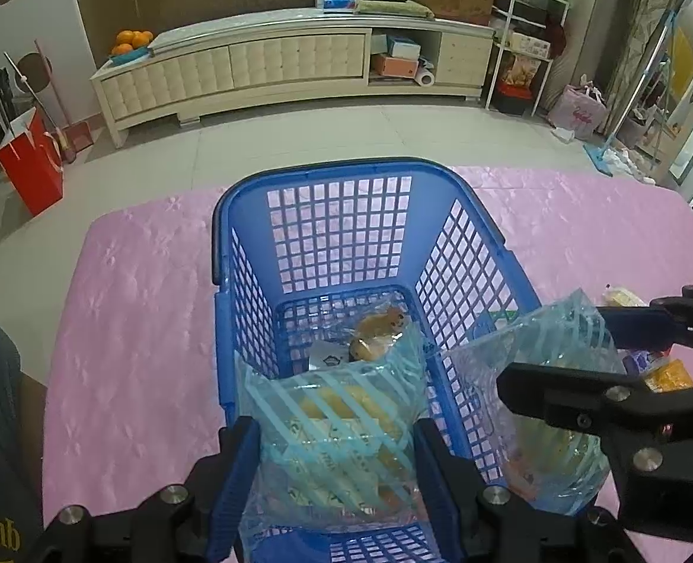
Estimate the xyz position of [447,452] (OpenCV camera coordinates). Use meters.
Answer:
(0.029, 0.047, 0.090)

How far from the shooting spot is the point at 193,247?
0.371m

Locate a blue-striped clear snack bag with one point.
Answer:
(327,436)

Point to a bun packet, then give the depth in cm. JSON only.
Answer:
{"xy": [378, 329], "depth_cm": 28.6}

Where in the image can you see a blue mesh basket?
(344, 227)

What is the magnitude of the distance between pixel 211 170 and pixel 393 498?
1266mm

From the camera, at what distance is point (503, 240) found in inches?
8.68

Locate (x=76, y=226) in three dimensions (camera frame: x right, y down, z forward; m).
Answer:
(-0.947, -0.230, 1.022)

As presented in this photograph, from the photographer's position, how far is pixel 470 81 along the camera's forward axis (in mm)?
1492

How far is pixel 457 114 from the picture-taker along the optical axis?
149.3cm

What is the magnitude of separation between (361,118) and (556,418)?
58.93 inches

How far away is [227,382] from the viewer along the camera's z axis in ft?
0.512

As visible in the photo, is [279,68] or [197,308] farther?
[279,68]

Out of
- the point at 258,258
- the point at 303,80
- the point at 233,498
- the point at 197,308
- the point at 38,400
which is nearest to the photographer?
the point at 233,498

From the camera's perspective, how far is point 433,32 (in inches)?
51.18

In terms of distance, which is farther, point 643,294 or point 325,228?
point 643,294

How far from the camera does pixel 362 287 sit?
34.5 cm

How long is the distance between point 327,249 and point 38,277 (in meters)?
1.156

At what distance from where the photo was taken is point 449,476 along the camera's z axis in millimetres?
78

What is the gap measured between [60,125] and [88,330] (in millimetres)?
1815
